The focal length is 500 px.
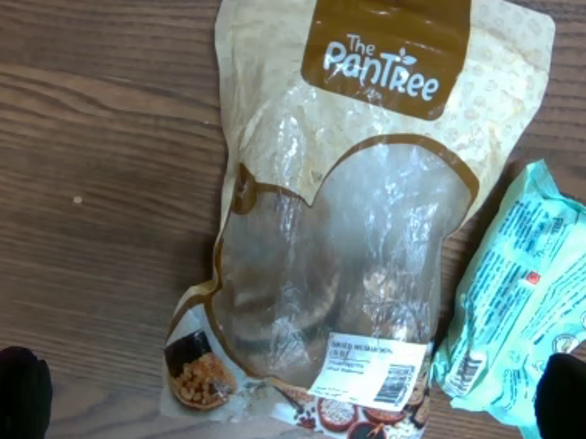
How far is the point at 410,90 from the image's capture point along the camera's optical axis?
218 mm

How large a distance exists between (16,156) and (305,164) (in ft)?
0.480

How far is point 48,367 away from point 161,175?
122mm

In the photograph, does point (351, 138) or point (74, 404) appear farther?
point (74, 404)

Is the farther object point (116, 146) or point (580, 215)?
point (116, 146)

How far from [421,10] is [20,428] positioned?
0.213m

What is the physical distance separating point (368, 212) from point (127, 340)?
144 millimetres

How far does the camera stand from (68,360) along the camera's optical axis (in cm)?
26.9

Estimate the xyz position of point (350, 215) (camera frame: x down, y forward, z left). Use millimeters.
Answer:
(-2, 226, -25)

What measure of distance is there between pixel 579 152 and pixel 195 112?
19.2 cm

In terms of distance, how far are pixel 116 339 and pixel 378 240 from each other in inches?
5.79

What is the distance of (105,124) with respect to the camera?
0.798 feet

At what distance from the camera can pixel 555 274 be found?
0.230m

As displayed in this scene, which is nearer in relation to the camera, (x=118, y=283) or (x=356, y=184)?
(x=356, y=184)

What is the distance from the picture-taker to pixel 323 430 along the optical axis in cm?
25.2

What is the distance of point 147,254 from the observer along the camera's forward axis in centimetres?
25.7

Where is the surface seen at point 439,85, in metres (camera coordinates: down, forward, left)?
(-0.059, 0.220, -0.065)

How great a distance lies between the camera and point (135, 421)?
277mm

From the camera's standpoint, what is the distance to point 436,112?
224 mm

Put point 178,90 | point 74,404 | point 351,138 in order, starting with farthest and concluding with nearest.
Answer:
1. point 74,404
2. point 178,90
3. point 351,138

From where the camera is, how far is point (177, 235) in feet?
0.838

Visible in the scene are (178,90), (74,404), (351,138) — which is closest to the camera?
(351,138)

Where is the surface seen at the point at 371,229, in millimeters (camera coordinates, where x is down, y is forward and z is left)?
(4, 229, -36)
